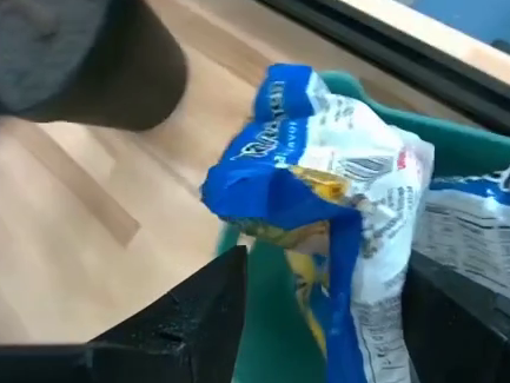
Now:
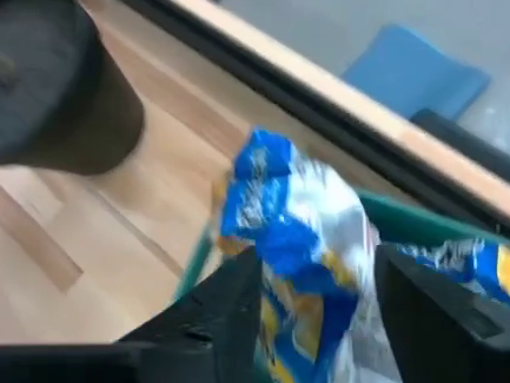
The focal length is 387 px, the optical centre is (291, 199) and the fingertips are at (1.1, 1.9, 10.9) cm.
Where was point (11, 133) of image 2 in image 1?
[51, 85]
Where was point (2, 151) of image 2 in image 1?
[43, 105]
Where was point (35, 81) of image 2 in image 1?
[72, 31]
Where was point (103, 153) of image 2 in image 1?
[148, 107]
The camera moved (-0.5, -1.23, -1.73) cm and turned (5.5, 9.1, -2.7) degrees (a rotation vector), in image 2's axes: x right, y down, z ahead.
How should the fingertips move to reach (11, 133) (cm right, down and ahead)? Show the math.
In image 1: (51, 85)
Lens distortion: small
Without the rotation = (51, 85) rotated by (-5.5, -9.1, 2.7) degrees = (-30, 100)
Parallax in x = -30 − 11 = -41 px
Pixels from centre = -30 − 291 = -321 px
Depth = (focal length × move right − pixels from centre × move ahead) ÷ parallax = (387 × (-0.5) − (-321) × (-1.73)) ÷ (-41) = (-193.5 − 555.33) ÷ (-41) = -748.83 ÷ (-41) = 18.3 cm
Right of the camera ≈ -13.4 cm
Down from the camera ≈ -3.1 cm
Offset = (right, down, depth) − fingertips = (-13.4, -3.1, 18.3) − (1.1, 1.9, 10.9) = (-14.5, -5.0, 7.4) cm
Between the fingers? no
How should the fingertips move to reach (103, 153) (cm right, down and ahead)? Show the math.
In image 1: (148, 107)
Lens distortion: small
Without the rotation = (148, 107) rotated by (-5.5, -9.1, 2.7) degrees = (81, 132)
Parallax in x = 81 − 103 = -22 px
Pixels from centre = 81 − 291 = -210 px
Depth = (focal length × move right − pixels from centre × move ahead) ÷ parallax = (387 × (-0.5) − (-210) × (-1.73)) ÷ (-22) = (-193.5 − 363.3) ÷ (-22) = -556.8 ÷ (-22) = 25.3 cm
Right of the camera = (x − centre x) × depth ÷ focal length = (103 − 291) × 25.3 ÷ 387 = -12.3 cm
Down from the camera = (y − centre y) × depth ÷ focal length = (153 − 199) × 25.3 ÷ 387 = -3.0 cm
Offset = (right, down, depth) − fingertips = (-12.3, -3.0, 25.3) − (1.1, 1.9, 10.9) = (-13.4, -4.9, 14.4) cm
Between the fingers? no
